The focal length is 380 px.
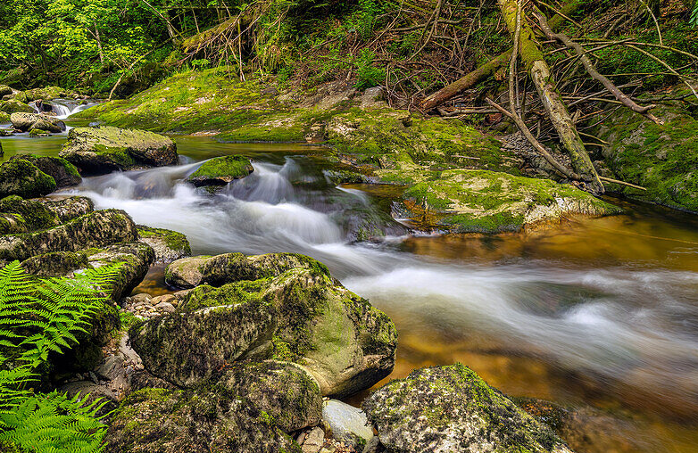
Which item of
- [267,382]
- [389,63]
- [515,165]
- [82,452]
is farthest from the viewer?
[389,63]

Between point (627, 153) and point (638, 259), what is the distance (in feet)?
11.5

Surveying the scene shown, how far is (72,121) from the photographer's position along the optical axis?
15172 mm

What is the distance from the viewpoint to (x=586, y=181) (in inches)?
348

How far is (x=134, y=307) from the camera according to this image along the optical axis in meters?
3.74

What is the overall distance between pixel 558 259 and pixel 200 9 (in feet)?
75.1

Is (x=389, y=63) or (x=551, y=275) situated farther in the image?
(x=389, y=63)

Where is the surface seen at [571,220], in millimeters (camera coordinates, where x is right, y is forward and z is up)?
(3987, 7647, 65)

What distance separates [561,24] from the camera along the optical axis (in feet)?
40.5

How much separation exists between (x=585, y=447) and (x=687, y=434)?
977mm

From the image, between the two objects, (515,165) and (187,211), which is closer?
(187,211)

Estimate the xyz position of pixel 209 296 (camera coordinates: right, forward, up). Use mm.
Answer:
(-1300, 3303, -648)

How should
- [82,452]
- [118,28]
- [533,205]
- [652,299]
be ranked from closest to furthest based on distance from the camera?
[82,452] < [652,299] < [533,205] < [118,28]

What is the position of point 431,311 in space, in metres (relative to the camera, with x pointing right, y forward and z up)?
(1.02, 5.08, -1.13)

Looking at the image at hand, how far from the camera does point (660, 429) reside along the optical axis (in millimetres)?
3459

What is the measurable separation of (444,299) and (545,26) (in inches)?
347

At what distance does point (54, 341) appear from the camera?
2066mm

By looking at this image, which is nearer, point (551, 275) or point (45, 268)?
point (45, 268)

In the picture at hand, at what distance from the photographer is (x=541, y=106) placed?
432 inches

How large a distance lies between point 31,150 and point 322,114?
873cm

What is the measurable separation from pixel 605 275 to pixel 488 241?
5.53ft

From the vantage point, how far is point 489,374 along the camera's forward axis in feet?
13.0

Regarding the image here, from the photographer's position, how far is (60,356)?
231cm
